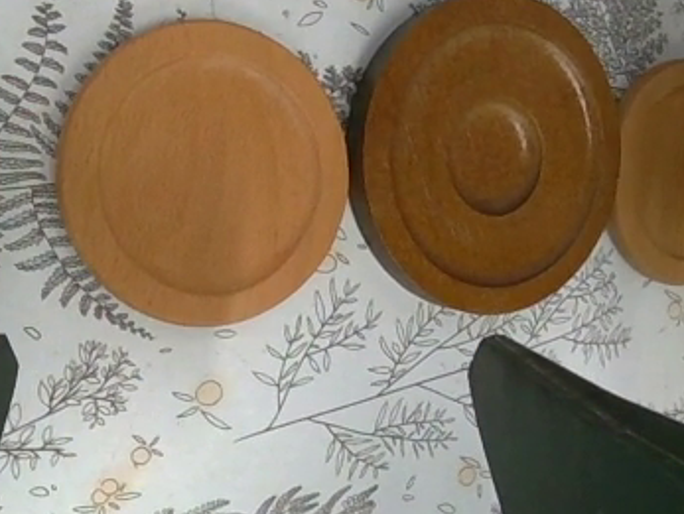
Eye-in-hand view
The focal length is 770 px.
Which one is more in the foreground, the spot at column 22, row 233 or the spot at column 308, row 448?
the spot at column 22, row 233
What is the distance between the camera and the spot at column 328, row 34?
around 24.5 cm
Is the spot at column 483, row 489 out past 40 cm from the camera?
no
How much distance separates the camera from the spot at column 310, row 117?
around 23.6 cm
quick q: the spot at column 464, row 316 farther from cam than the spot at column 661, row 463?
yes
How far apart, point to point, are the spot at column 464, row 316 and the spot at column 483, row 489?
around 6.6 cm
